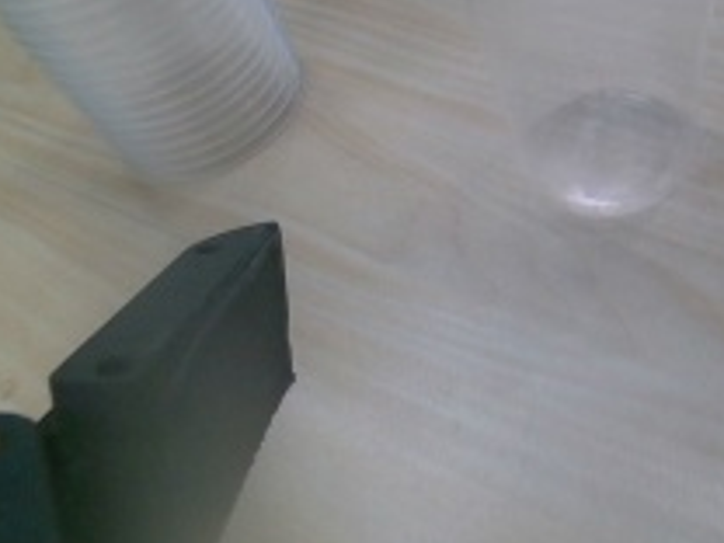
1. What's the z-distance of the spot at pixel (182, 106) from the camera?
Roughly 0.23 metres.
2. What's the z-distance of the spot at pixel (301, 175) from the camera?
Roughly 0.24 metres.
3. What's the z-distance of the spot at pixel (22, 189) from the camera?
Roughly 0.28 metres.
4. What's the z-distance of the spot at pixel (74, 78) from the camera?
Roughly 0.23 metres.
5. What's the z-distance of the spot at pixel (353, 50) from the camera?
Roughly 0.27 metres.
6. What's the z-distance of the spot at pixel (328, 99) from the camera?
Roughly 0.26 metres.
